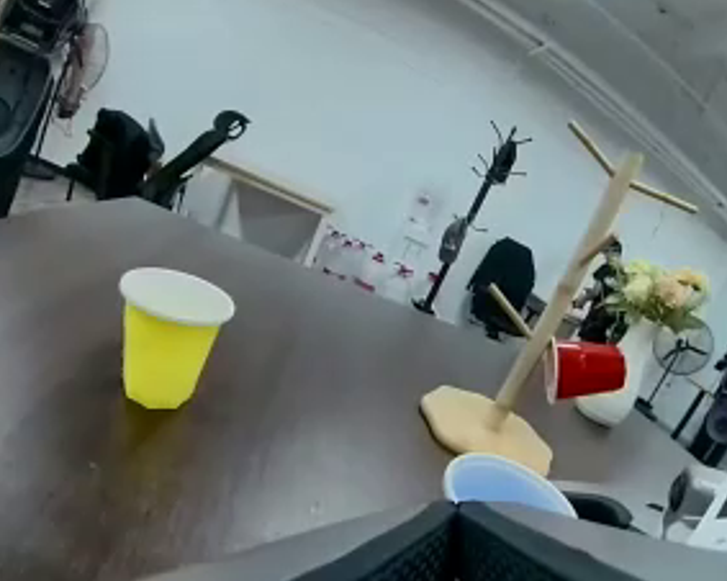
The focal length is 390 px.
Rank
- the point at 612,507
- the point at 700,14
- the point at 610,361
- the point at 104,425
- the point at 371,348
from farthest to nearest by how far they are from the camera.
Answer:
1. the point at 700,14
2. the point at 371,348
3. the point at 610,361
4. the point at 104,425
5. the point at 612,507

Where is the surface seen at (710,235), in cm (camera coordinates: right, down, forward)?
(420.0, -75.6, 357.9)

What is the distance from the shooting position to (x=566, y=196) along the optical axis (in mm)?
3409

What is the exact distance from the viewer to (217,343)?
0.355 meters

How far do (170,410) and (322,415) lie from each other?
117mm

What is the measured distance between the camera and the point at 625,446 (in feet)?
1.624

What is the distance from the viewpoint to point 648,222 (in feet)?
11.537

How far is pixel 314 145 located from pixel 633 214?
3309 mm

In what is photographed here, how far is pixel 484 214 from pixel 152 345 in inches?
137.90

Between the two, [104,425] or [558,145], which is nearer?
[104,425]

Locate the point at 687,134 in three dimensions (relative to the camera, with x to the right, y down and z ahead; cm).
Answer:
(340.4, -177.9, 314.5)

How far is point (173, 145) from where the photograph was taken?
3188 mm

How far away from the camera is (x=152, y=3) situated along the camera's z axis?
283.9cm

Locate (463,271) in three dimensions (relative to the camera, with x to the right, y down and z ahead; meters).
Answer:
(0.927, -0.187, 3.533)

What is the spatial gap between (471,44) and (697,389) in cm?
437.9

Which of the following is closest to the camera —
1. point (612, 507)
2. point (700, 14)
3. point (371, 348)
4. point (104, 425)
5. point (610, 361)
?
point (612, 507)

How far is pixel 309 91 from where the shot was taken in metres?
3.134

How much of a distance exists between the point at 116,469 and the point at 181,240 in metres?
0.461

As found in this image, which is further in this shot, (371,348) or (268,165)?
(268,165)

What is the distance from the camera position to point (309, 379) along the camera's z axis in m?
0.360

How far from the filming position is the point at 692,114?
3.080 metres

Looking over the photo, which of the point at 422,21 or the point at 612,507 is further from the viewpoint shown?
the point at 422,21

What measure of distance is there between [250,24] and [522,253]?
3125 millimetres
